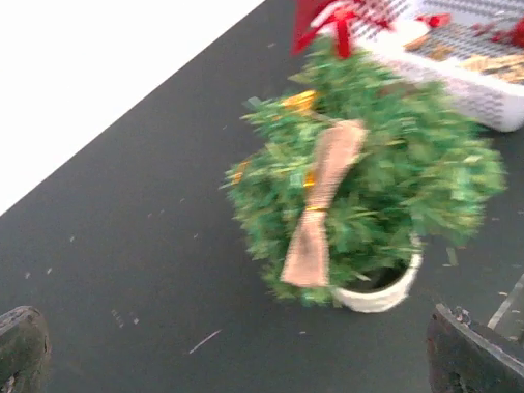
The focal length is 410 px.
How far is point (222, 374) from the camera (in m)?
0.444
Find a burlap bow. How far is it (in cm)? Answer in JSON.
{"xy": [340, 141], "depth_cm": 24.8}
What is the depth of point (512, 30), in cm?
59.5
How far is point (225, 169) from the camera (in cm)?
63.1
